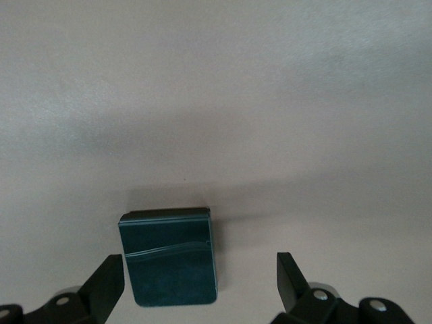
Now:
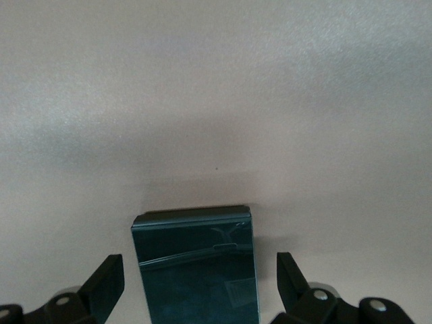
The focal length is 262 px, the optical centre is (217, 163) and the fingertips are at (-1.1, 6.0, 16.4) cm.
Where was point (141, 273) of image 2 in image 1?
[127, 262]
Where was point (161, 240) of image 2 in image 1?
[142, 235]
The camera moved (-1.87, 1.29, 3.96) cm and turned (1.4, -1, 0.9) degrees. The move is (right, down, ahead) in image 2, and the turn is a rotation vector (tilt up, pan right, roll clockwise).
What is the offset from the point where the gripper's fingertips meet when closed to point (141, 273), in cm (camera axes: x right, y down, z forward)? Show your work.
Same point in image 1: (127, 262)
Lens distortion: small
Without the rotation = (127, 262) rotated by (-1.4, 1, -0.9) degrees = (133, 270)
Shift in x = 133 − 141 = -8 px, too small to triangulate
Depth ≈ 15.8 cm
Right of the camera = (x − centre x) × depth / focal length = (141 − 217) × 15.8 / 262 = -4.6 cm
Down from the camera = (y − centre y) × depth / focal length = (273 − 163) × 15.8 / 262 = 6.6 cm
From the fingertips = (right, down, depth) − fingertips = (-4.6, 6.6, 15.8) − (-1.1, 6.0, 16.4) = (-3.5, 0.6, -0.6) cm
Would the fingertips close on that exact spot? maybe
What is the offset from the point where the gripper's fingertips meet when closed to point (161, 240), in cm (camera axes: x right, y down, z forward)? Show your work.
Same point in image 1: (142, 235)
Lens distortion: small, but there's too little parallax to triangulate reliably
Depth ≈ 15.3 cm
Right of the camera = (x − centre x) × depth / focal length = (161 − 217) × 15.3 / 262 = -3.3 cm
Down from the camera = (y − centre y) × depth / focal length = (240 − 163) × 15.3 / 262 = 4.5 cm
From the fingertips = (right, down, depth) − fingertips = (-3.3, 4.5, 15.3) − (-1.1, 6.0, 16.4) = (-2.2, -1.5, -1.1) cm
Would the fingertips close on that exact spot? maybe
